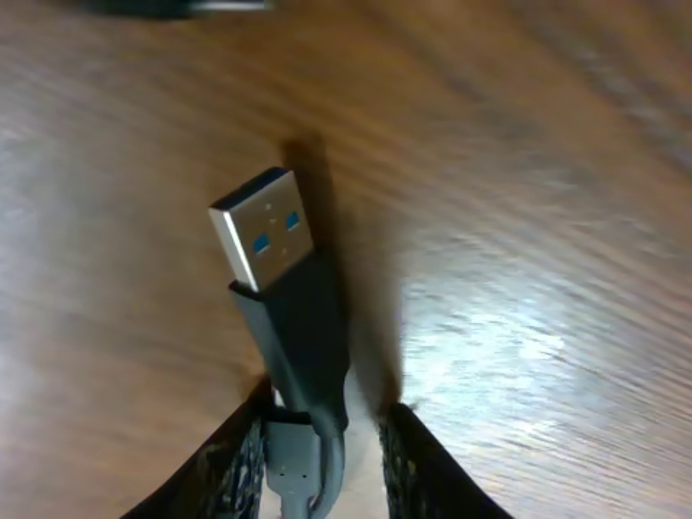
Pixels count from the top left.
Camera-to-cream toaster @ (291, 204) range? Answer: I can't see the cream toaster here.
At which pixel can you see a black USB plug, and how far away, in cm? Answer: (290, 294), 7.1cm
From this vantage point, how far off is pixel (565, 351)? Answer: 9.1cm
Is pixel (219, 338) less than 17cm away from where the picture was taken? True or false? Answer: True
